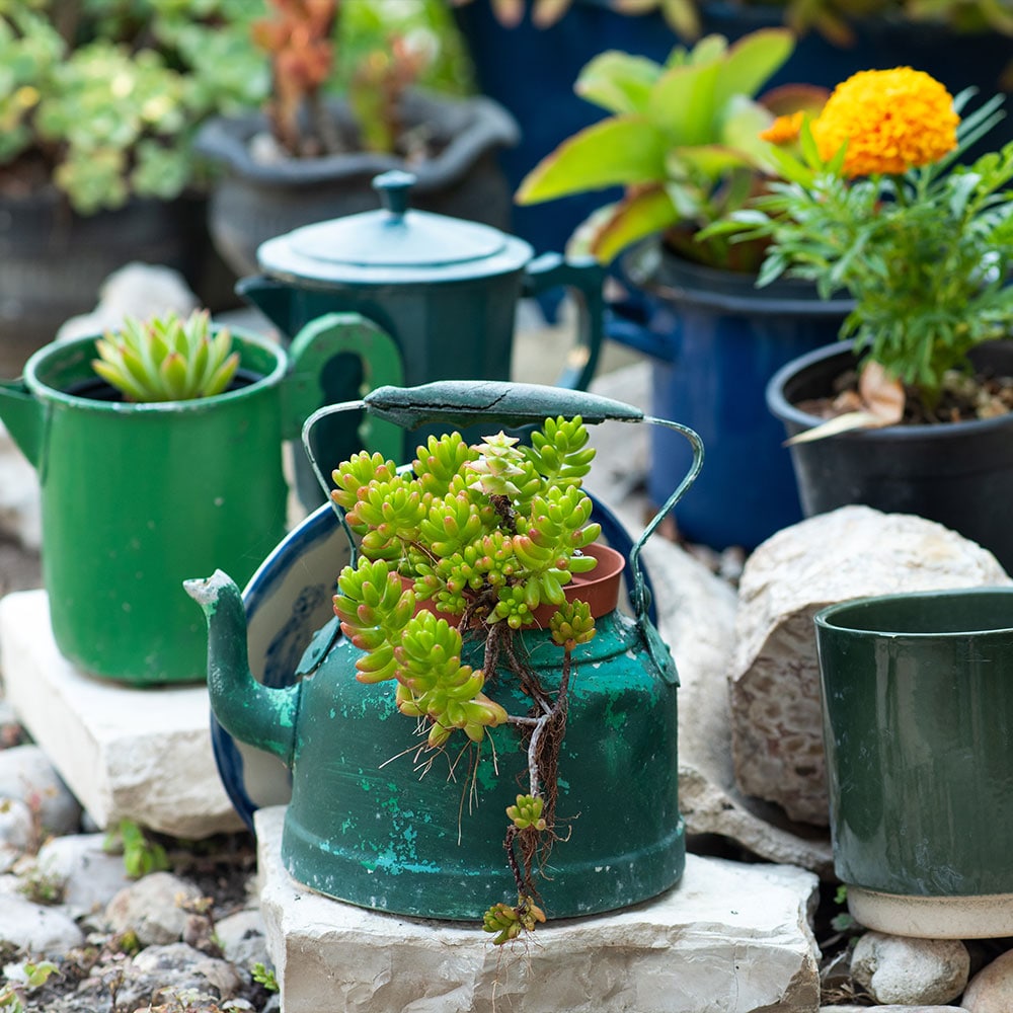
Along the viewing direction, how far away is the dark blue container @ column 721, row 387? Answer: The dark blue container @ column 721, row 387 appears at a camera distance of 1.51 metres.
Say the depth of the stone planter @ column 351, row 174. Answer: The z-distance from the camera to the stone planter @ column 351, row 174 is 1.98 metres.
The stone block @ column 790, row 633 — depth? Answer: The distance from the camera to the stone block @ column 790, row 633 is 1.17 metres.
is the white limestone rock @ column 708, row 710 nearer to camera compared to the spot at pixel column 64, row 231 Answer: yes
